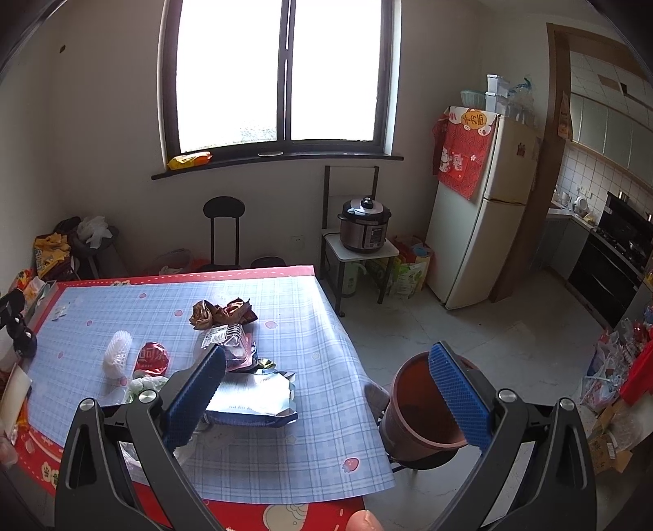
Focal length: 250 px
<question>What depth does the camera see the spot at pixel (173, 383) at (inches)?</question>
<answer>3.1 inches.</answer>
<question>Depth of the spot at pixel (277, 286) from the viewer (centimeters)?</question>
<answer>72.5 centimeters.</answer>
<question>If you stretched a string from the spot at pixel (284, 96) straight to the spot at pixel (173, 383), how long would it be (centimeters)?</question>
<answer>162.2 centimeters.</answer>
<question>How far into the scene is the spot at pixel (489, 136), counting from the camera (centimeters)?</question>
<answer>102.6 centimeters.</answer>
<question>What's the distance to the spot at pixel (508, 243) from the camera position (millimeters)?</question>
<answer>1444 millimeters.</answer>
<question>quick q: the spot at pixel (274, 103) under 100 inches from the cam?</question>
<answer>Yes.</answer>
